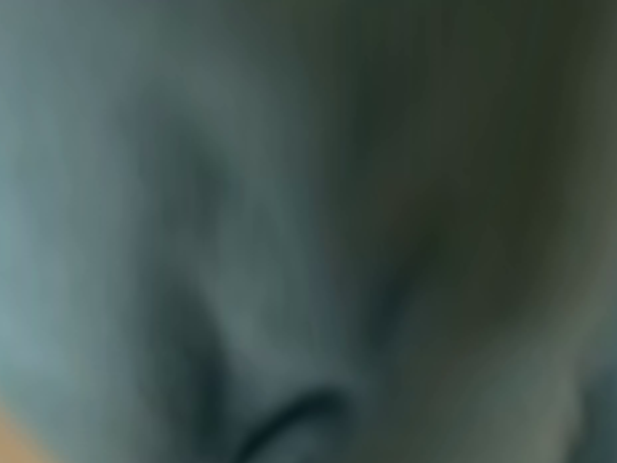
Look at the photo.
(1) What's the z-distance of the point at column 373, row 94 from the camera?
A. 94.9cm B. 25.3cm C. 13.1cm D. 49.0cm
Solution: C. 13.1cm
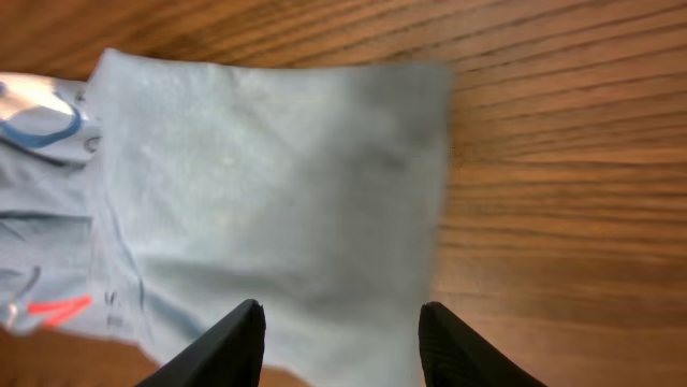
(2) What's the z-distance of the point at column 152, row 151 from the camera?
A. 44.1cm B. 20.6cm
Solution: B. 20.6cm
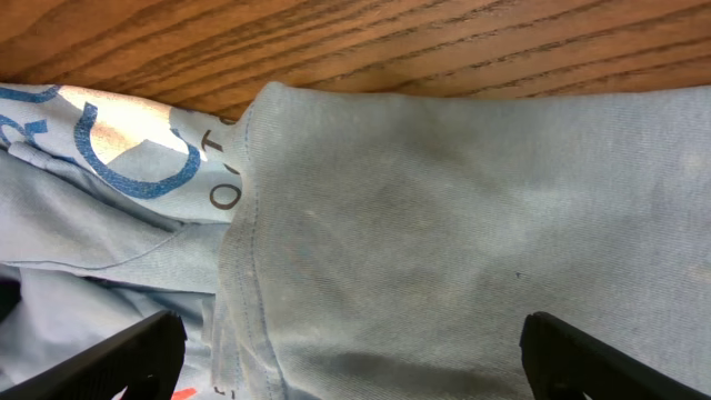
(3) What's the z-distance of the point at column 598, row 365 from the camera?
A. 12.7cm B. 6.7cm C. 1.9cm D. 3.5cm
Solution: B. 6.7cm
